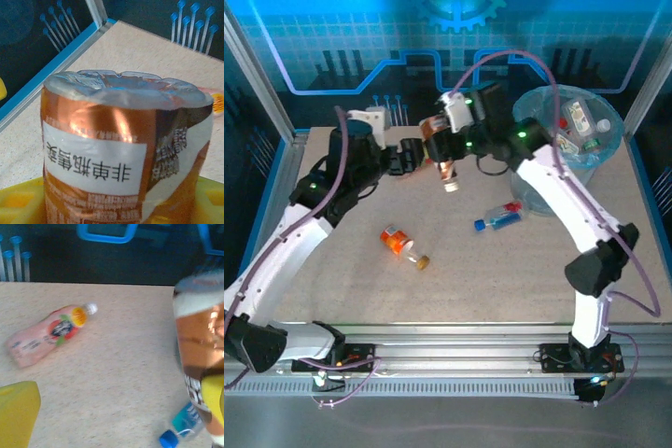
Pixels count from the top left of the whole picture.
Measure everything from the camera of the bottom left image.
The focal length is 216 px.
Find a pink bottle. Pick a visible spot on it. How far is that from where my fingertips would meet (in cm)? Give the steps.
Where the fingertips would meet: at (129, 393), depth ≈ 9.3 cm
Pink bottle: at (46, 337), depth ≈ 42.5 cm
Forward = object depth - fingertip depth = 42.5 - 9.3 = 33.2 cm
Right of the fingertips ≈ -15.9 cm
Down from the fingertips ≈ 1.1 cm
Total distance = √(forward² + right² + down²) = √(33.2² + (-15.9)² + 1.1²) = 36.8 cm
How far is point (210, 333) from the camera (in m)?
0.11
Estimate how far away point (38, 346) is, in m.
0.41
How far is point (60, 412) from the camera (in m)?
0.40
